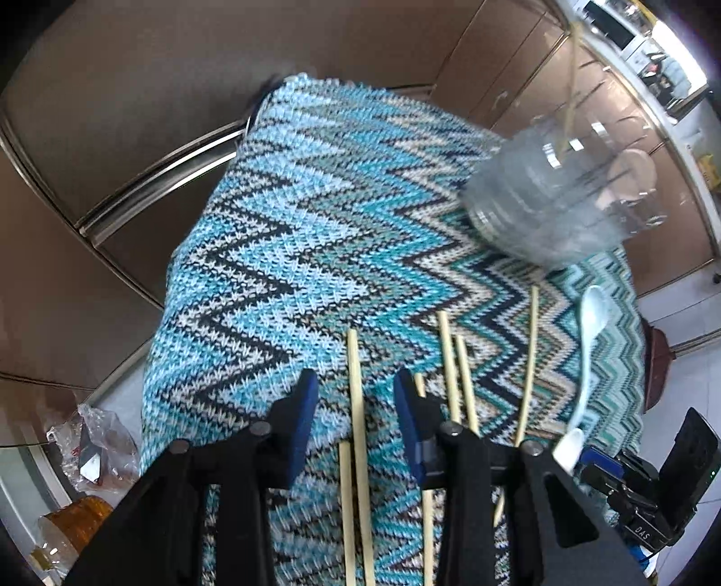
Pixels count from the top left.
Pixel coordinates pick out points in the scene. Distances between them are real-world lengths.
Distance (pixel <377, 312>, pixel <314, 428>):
7 centimeters
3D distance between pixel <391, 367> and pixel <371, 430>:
4 centimeters
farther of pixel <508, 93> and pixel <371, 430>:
Pixel <508, 93>
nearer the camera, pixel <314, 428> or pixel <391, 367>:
Pixel <314, 428>
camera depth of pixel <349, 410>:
14 centimeters
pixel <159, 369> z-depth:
12 centimeters
